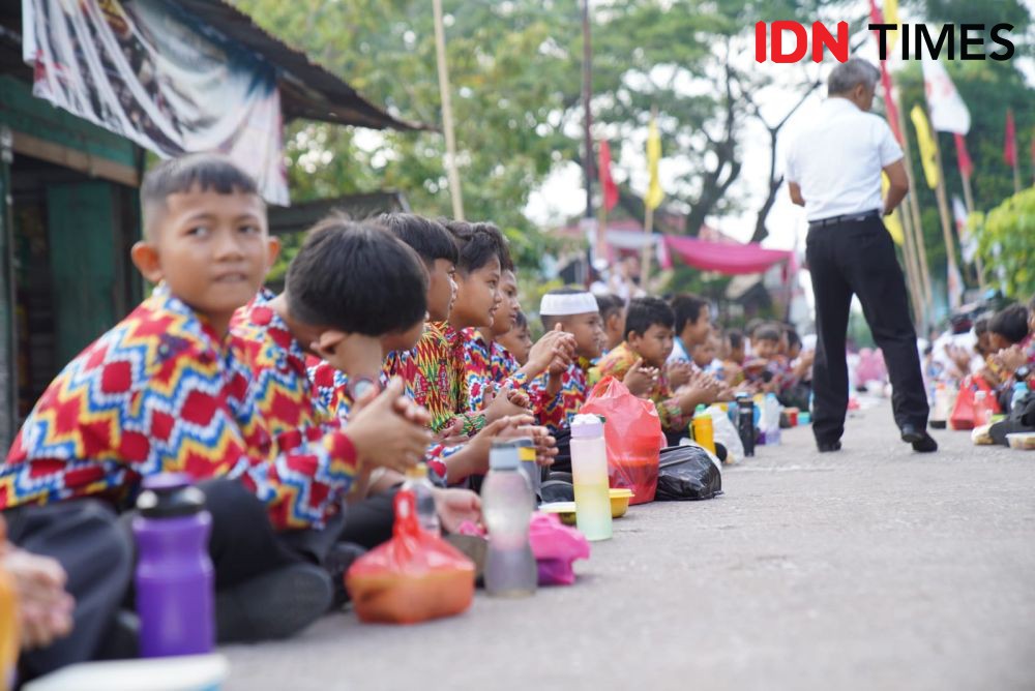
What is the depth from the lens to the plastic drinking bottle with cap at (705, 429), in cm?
741.0
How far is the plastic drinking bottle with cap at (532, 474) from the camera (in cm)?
406.6
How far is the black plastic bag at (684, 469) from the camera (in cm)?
566.4
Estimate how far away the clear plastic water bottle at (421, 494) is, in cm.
304.3
